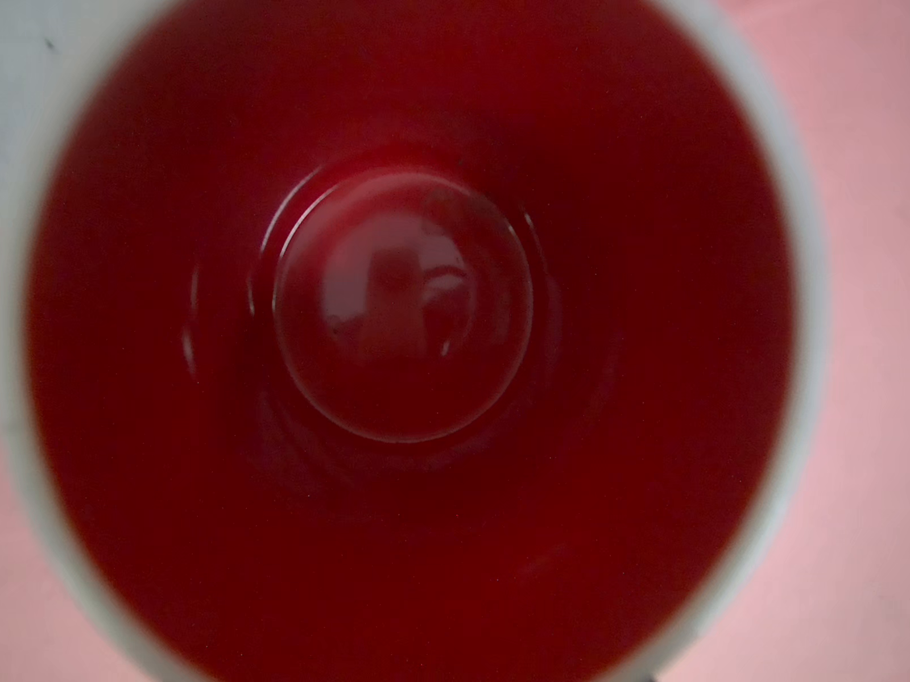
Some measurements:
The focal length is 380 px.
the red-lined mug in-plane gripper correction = 0.0 centimetres to the right, 5.2 centimetres up.
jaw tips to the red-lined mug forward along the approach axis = 4.4 centimetres.
